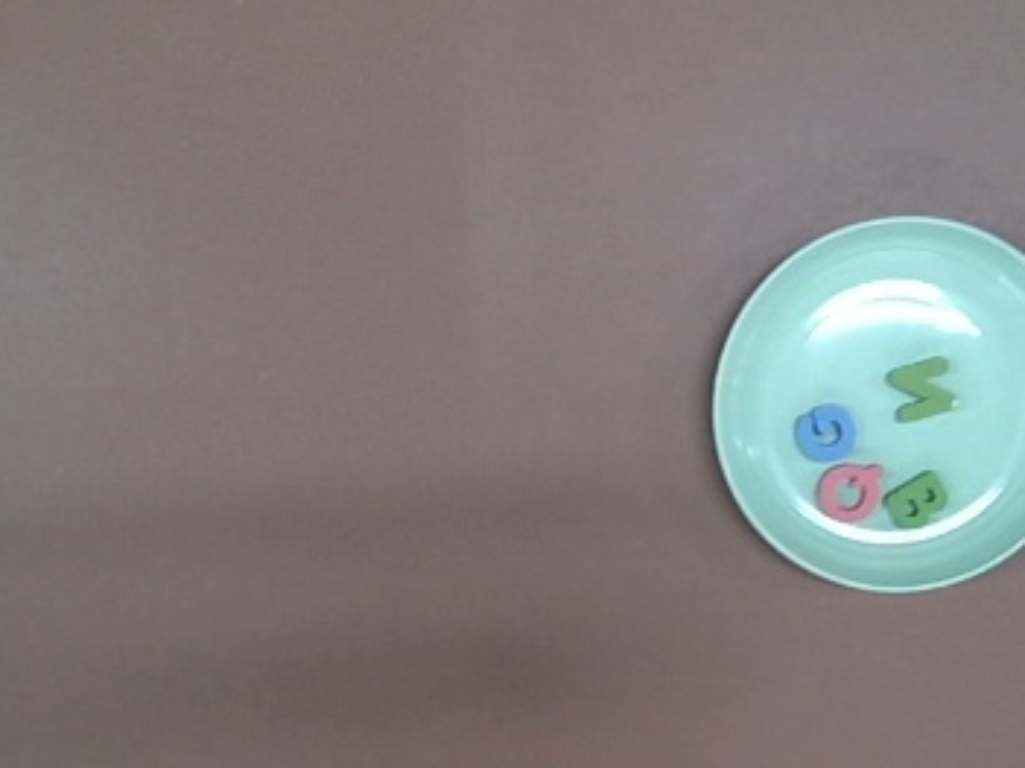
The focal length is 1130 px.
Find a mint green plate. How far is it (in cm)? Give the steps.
Location: (900, 404)
Endpoints: (902, 220), (902, 591)
Span in pixels = 591 − 220 = 371 px
Actual span ≈ 19.7 cm
Depth = focal length × actual span / span in pixels = 1130 × 19.7 / 371 = 60.0 cm
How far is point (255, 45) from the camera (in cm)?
60.7
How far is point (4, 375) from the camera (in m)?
0.644
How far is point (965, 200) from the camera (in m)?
0.599
